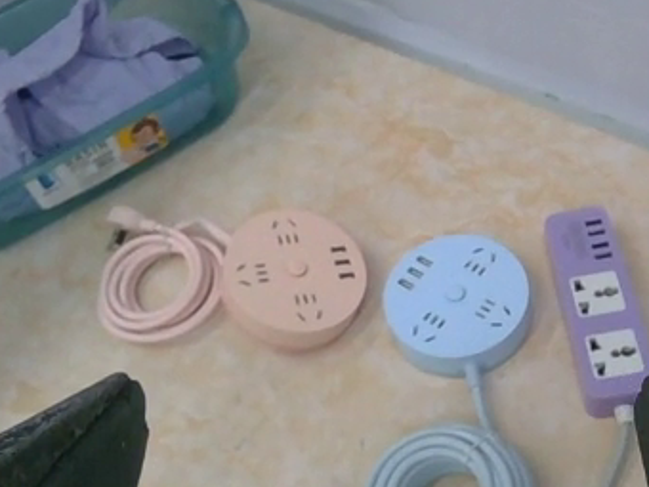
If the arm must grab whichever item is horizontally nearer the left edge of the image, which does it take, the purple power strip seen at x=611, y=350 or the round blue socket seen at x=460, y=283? The round blue socket
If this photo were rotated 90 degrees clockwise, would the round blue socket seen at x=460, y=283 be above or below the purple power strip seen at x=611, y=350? Above
